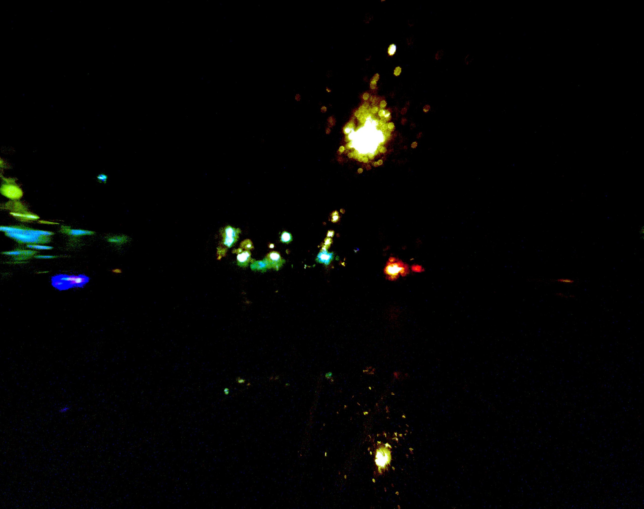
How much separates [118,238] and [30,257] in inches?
63.4

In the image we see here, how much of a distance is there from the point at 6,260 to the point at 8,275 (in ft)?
0.88

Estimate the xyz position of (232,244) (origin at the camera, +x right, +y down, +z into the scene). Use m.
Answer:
(-6.96, -0.92, 17.30)

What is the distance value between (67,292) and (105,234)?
4.46 feet

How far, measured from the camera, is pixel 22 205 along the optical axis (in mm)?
3450

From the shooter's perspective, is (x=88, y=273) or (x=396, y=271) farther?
(x=396, y=271)

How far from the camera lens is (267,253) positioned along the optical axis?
78.2 feet

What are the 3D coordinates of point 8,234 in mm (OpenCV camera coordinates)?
(-5085, -362, 3654)

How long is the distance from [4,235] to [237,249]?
13.9 meters

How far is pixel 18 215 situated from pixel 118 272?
290 centimetres

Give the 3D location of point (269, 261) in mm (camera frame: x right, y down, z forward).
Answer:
(-5669, 447, 23795)

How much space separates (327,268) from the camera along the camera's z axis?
30.2 m

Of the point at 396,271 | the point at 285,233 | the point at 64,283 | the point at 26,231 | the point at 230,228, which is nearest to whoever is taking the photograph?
the point at 26,231

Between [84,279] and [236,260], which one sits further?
[236,260]

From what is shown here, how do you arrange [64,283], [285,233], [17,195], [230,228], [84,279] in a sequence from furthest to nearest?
[285,233] > [230,228] > [84,279] > [64,283] > [17,195]

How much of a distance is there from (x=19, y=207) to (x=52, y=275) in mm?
1441

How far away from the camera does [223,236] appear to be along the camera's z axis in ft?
70.1

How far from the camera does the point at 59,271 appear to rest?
4.51 metres

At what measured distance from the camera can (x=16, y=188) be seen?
2882 millimetres

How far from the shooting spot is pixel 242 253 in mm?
21770

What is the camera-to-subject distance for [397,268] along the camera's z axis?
27.1 feet

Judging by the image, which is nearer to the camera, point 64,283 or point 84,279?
point 64,283

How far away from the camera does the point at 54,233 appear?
4094 mm
